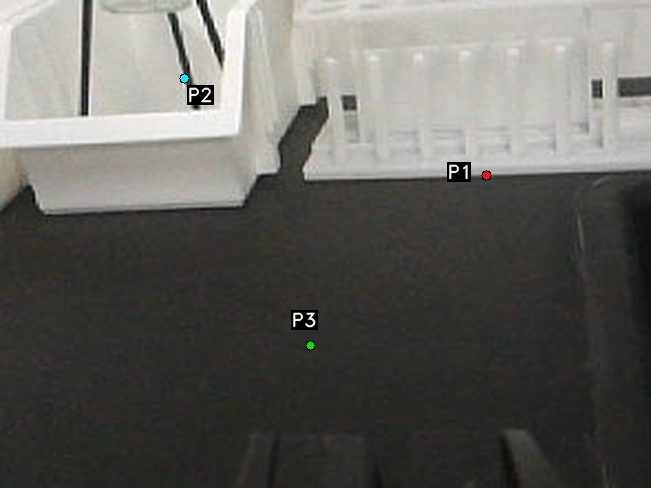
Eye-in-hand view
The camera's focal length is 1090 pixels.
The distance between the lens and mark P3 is 0.515 m.
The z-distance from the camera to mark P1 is 0.674 m.
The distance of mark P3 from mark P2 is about 0.333 m.
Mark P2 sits 0.788 m from the camera.
